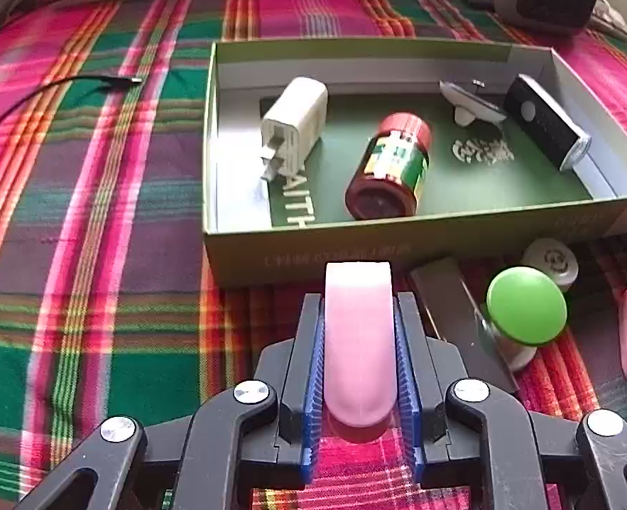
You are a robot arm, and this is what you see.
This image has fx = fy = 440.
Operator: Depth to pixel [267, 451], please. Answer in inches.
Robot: 2.9 inches.
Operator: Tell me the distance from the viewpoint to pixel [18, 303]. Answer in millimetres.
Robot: 168 millimetres.
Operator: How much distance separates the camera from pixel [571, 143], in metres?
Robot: 0.219 metres.
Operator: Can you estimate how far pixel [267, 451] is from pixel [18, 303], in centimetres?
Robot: 15.8 centimetres.
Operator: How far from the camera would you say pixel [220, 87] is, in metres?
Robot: 0.257 metres.
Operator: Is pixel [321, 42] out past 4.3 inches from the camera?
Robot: Yes.
